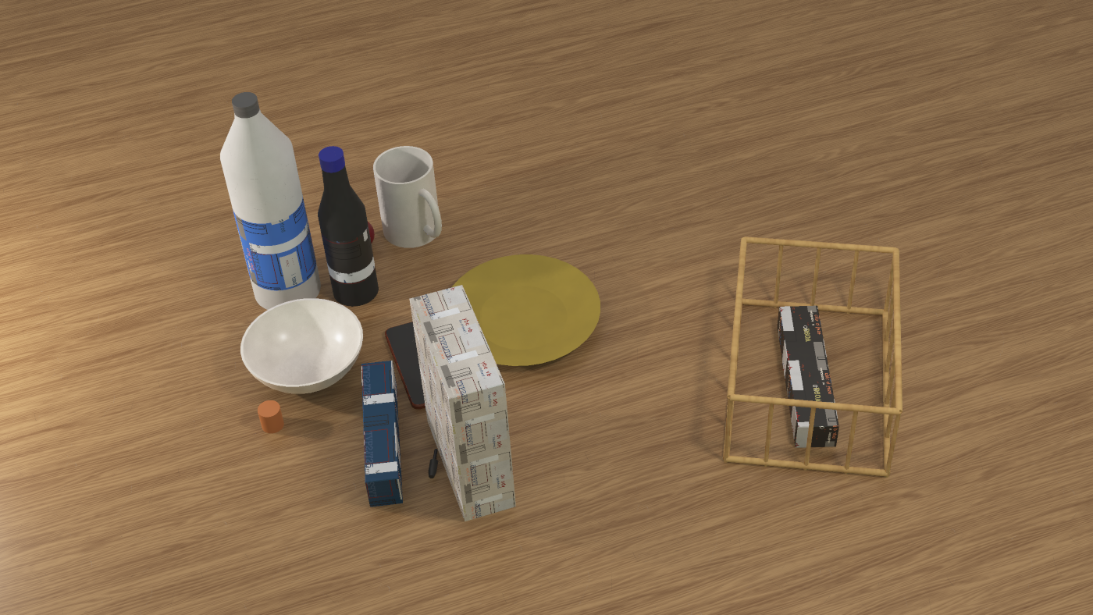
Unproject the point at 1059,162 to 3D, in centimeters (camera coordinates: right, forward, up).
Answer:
(71.9, 209.0, 20.3)

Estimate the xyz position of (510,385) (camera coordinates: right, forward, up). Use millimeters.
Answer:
(-45, 1834, -96)

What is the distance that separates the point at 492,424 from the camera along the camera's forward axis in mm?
1591

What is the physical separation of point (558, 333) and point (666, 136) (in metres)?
0.426

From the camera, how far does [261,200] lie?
1.806m

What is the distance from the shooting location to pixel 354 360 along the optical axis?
181.5 cm

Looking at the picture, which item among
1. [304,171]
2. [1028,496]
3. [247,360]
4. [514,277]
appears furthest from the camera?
[304,171]

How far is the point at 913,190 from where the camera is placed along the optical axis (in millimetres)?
2060

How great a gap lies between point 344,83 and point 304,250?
0.481m

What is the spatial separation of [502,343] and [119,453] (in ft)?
1.586

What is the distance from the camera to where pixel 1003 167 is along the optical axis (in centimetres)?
208.8

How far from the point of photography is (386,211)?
198.6 cm

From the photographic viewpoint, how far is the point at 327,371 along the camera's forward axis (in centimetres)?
185.7

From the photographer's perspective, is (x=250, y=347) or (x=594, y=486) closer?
(x=594, y=486)

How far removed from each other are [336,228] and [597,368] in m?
0.367

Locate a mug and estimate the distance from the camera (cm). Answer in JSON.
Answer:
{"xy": [407, 197], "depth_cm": 195.6}

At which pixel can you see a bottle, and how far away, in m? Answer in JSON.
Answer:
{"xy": [268, 207], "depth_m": 1.815}

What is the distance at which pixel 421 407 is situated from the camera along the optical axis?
1808mm

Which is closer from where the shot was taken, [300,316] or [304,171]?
[300,316]
